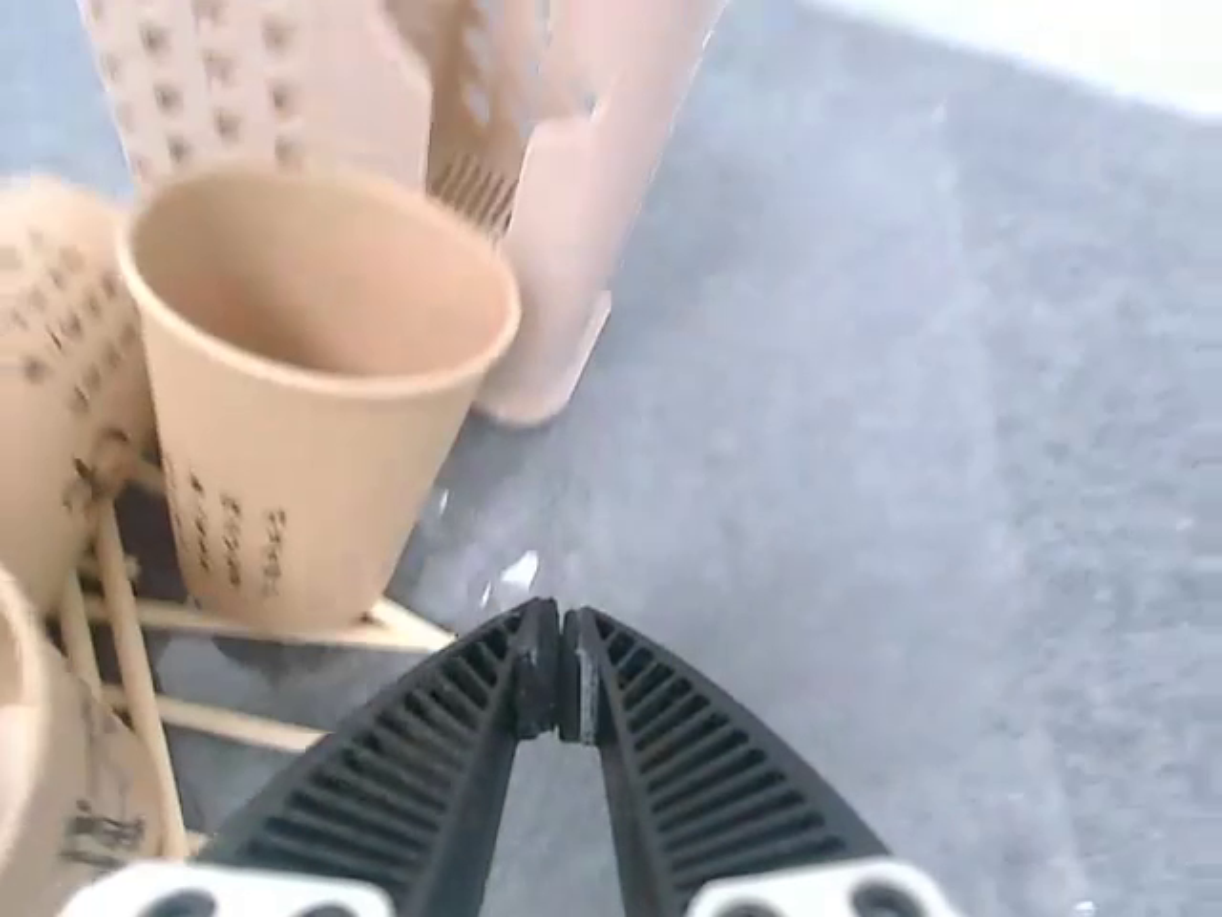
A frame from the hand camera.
If a hand at the photo's centre retreats from the basket seen at x=346, y=77, does it go right or left?
1) left
2) right
2
If we cropped this photo down to only its left half, would the part of the basket seen at x=346, y=77 still be in it?
1) no
2) yes
2
For someone facing the lens head-on, which arm, right or left, would have to reach across their body to touch the paper cup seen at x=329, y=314?
1) left
2) right
1
